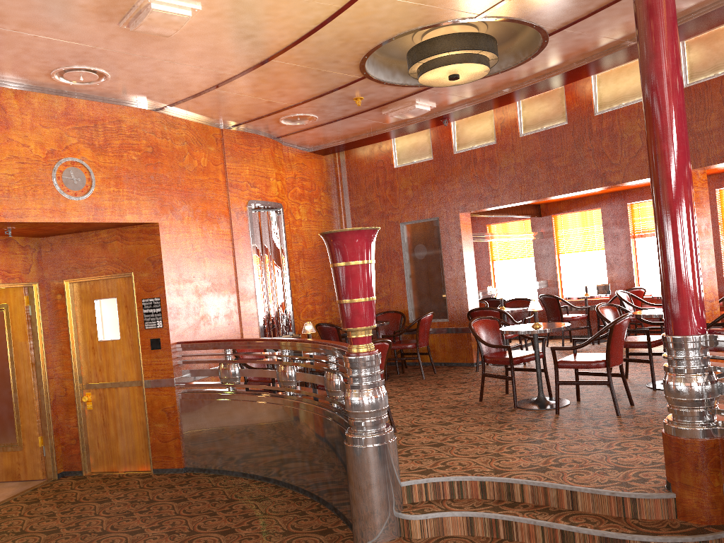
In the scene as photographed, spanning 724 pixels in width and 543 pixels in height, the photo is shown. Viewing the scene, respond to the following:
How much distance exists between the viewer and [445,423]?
541cm

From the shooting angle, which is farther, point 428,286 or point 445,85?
point 428,286

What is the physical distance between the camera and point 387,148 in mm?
9022

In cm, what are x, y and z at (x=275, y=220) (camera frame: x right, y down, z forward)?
(-109, -75, 789)

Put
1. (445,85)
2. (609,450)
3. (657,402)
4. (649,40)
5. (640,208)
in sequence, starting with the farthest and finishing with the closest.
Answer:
(640,208) > (445,85) > (657,402) > (609,450) > (649,40)

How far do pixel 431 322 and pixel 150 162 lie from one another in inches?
173

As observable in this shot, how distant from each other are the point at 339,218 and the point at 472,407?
4.33 meters

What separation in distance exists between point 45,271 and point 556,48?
542cm

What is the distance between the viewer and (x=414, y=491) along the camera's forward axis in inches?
157

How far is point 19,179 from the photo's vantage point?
516 centimetres

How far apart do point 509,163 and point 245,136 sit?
322 centimetres

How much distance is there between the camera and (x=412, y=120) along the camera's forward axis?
777cm

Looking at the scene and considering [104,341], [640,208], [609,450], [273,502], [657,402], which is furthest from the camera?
[640,208]

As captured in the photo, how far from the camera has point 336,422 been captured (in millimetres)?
4465

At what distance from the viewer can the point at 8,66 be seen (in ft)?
15.8

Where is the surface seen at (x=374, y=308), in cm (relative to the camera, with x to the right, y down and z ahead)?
(8, 18, 388)

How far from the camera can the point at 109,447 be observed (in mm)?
6383

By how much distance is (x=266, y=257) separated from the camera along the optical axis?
25.7 ft

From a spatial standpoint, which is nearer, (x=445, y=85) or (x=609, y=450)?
(x=609, y=450)

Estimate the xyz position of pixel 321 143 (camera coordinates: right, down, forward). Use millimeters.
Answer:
(-555, -1870, 8554)

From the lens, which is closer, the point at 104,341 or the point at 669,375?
the point at 669,375

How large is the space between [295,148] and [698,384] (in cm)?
630

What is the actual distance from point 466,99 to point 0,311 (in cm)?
543
